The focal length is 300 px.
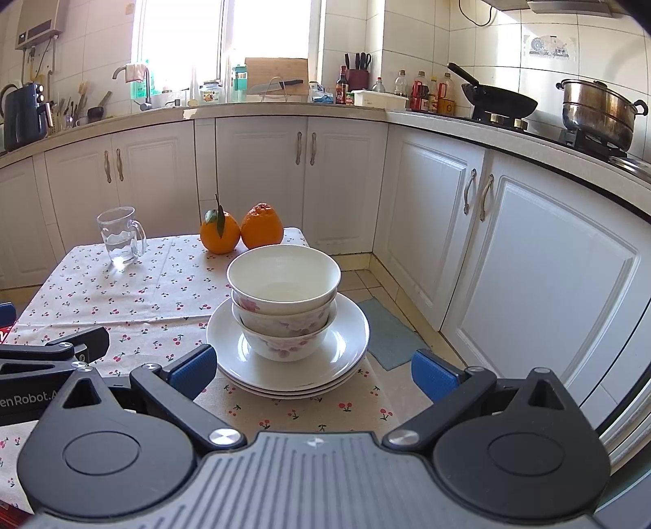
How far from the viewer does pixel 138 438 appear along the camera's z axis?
47 mm

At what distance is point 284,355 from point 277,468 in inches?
10.09

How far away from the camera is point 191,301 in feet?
1.42

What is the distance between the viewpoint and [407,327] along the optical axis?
1.24 meters

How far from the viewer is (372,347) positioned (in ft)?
3.71

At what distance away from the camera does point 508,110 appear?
78.8cm

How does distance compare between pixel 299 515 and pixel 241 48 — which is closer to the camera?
pixel 299 515

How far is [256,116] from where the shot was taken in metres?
1.08

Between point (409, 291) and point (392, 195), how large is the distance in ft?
1.42

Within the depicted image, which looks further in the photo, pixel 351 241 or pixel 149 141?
pixel 351 241

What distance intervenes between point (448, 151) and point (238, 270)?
87.0 cm

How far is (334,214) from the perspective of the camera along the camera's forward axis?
1.41 metres

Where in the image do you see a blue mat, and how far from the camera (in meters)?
(387, 334), 1.201 meters

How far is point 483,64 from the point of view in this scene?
105.8 cm

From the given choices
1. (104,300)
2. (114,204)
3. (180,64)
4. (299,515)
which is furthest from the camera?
(180,64)

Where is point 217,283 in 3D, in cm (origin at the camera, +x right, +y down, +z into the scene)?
(-16.1, 0.6, 47.8)

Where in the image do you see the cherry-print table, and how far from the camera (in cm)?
(122, 293), 43.1 cm

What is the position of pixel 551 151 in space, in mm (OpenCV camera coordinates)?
(511, -278, 465)

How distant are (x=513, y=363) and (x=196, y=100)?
1.75m
